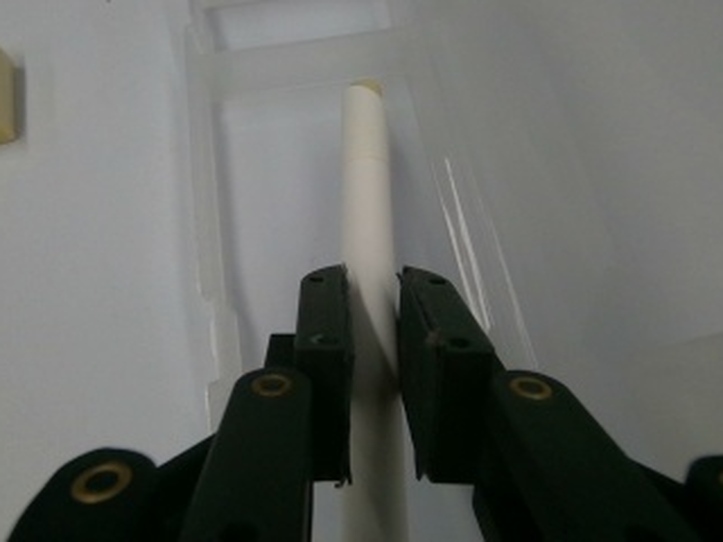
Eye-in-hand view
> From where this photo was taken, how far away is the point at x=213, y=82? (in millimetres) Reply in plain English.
163 millimeters, roughly.
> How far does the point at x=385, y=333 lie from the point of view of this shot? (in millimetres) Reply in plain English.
Looks like 91 millimeters.
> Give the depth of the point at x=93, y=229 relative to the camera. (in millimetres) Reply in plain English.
Somewhere near 143 millimeters.
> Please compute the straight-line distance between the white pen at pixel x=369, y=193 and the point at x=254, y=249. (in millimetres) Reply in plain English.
Around 56 millimeters, point to point.
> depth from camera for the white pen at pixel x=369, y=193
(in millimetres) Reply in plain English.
It's 99 millimeters away.
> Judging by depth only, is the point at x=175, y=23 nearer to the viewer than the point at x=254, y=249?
nope
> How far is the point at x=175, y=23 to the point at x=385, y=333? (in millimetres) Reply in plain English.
It's about 147 millimeters.
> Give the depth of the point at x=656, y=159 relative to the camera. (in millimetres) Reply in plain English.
It's about 160 millimeters away.
